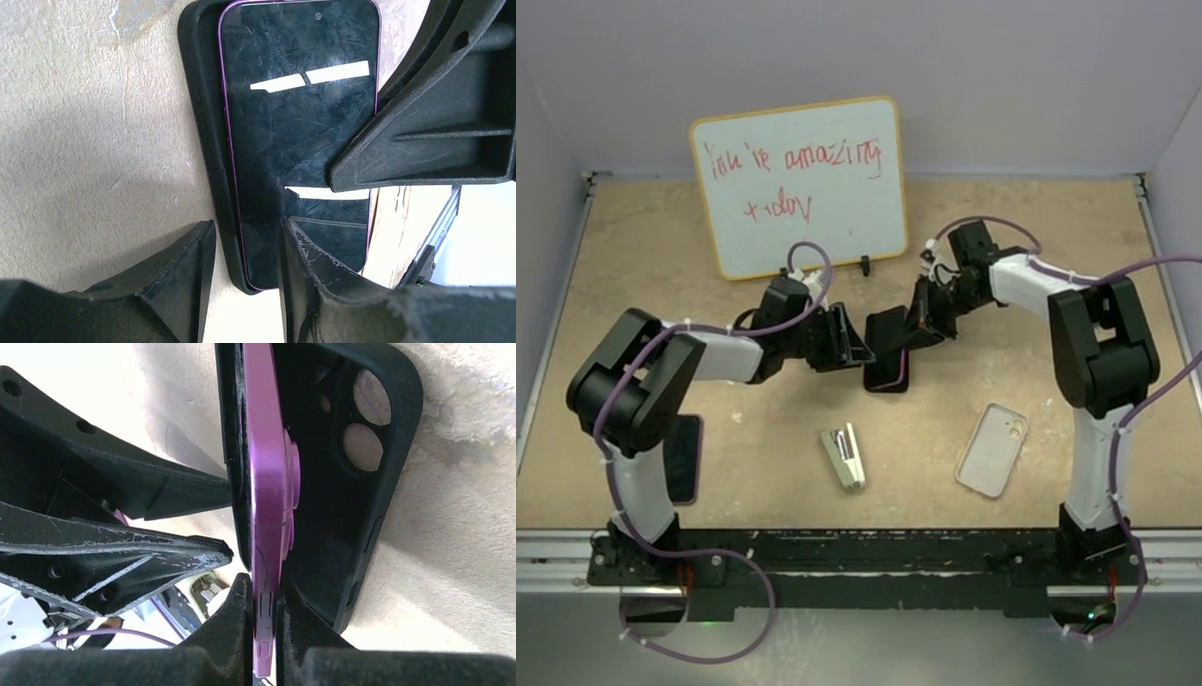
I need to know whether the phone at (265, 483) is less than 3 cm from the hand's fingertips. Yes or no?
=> no
